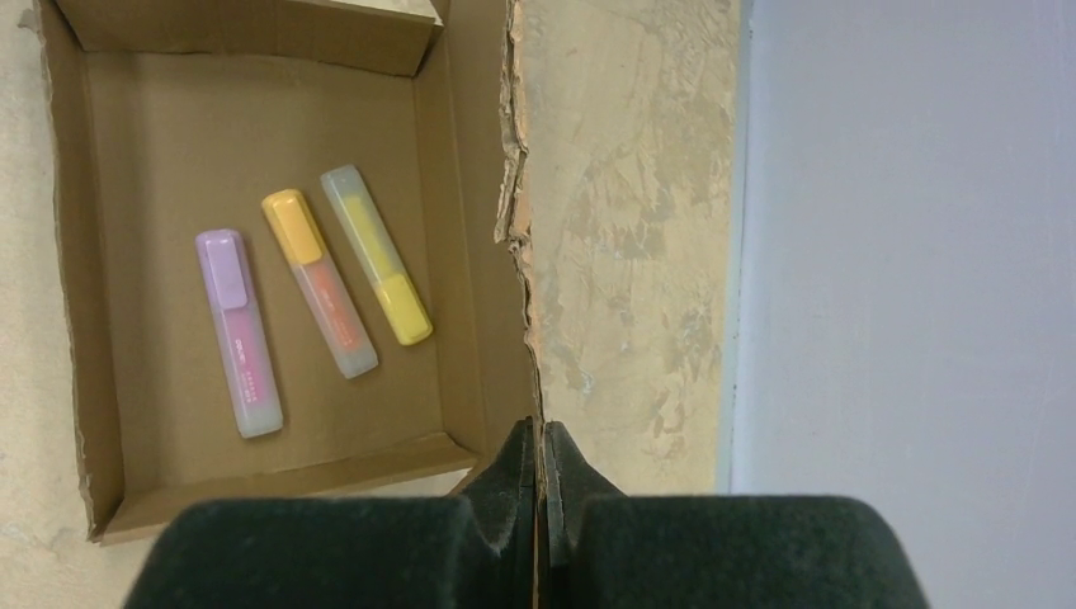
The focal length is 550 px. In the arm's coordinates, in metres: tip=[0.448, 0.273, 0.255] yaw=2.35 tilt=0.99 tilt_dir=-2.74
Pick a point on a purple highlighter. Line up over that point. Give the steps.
Purple highlighter: pixel (222, 254)
Going straight down, the gripper lands at: (371, 377)
Offset right in the picture: about -0.082 m
Offset up in the picture: about 0.070 m
Picture right, in the arm's axes = (cos(yaw), sin(yaw)) = (cos(2.35), sin(2.35)) = (-0.703, 0.711)
Picture up, in the arm's axes = (-sin(yaw), cos(yaw)) = (-0.711, -0.703)
Move = offset right * picture right + offset up * picture up = -0.082 * (-0.703, 0.711) + 0.070 * (-0.711, -0.703) = (0.008, -0.108) m
Goal = tip + move = (0.448, 0.273) + (0.008, -0.108) = (0.456, 0.165) m
Length of the move = sqrt(0.008^2 + (-0.108)^2) = 0.108 m
Lined up to begin with (within 0.02 m)? 0.108 >= 0.02, so no
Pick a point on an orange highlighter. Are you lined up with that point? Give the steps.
Orange highlighter: pixel (286, 208)
Going straight down, the gripper lands at: (371, 377)
Offset right in the picture: about -0.052 m
Offset up in the picture: about 0.099 m
Picture right, in the arm's axes = (cos(yaw), sin(yaw)) = (cos(2.35), sin(2.35)) = (-0.703, 0.711)
Picture up, in the arm's axes = (-sin(yaw), cos(yaw)) = (-0.711, -0.703)
Move = offset right * picture right + offset up * picture up = -0.052 * (-0.703, 0.711) + 0.099 * (-0.711, -0.703) = (-0.034, -0.107) m
Goal = tip + move = (0.448, 0.273) + (-0.034, -0.107) = (0.414, 0.166) m
Length of the move = sqrt((-0.034)^2 + (-0.107)^2) = 0.112 m
Lined up (within 0.02 m)? 0.112 >= 0.02, so no
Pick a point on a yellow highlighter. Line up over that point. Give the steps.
Yellow highlighter: pixel (341, 183)
Going straight down, the gripper lands at: (371, 377)
Offset right in the picture: about -0.021 m
Offset up in the picture: about 0.119 m
Picture right, in the arm's axes = (cos(yaw), sin(yaw)) = (cos(2.35), sin(2.35)) = (-0.703, 0.711)
Picture up, in the arm's axes = (-sin(yaw), cos(yaw)) = (-0.711, -0.703)
Move = offset right * picture right + offset up * picture up = -0.021 * (-0.703, 0.711) + 0.119 * (-0.711, -0.703) = (-0.070, -0.099) m
Goal = tip + move = (0.448, 0.273) + (-0.070, -0.099) = (0.378, 0.174) m
Length of the move = sqrt((-0.070)^2 + (-0.099)^2) = 0.121 m
Lined up to begin with (within 0.02 m)? 0.121 >= 0.02, so no
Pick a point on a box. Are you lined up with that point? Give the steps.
Box: pixel (222, 95)
Going straight down, the gripper lands at: (371, 377)
Offset right in the picture: about -0.087 m
Offset up in the picture: about 0.166 m
Picture right, in the arm's axes = (cos(yaw), sin(yaw)) = (cos(2.35), sin(2.35)) = (-0.703, 0.711)
Picture up, in the arm's axes = (-sin(yaw), cos(yaw)) = (-0.711, -0.703)
Move = offset right * picture right + offset up * picture up = -0.087 * (-0.703, 0.711) + 0.166 * (-0.711, -0.703) = (-0.057, -0.179) m
Goal = tip + move = (0.448, 0.273) + (-0.057, -0.179) = (0.391, 0.094) m
Length of the move = sqrt((-0.057)^2 + (-0.179)^2) = 0.188 m
Lined up (within 0.02 m)? 0.188 >= 0.02, so no
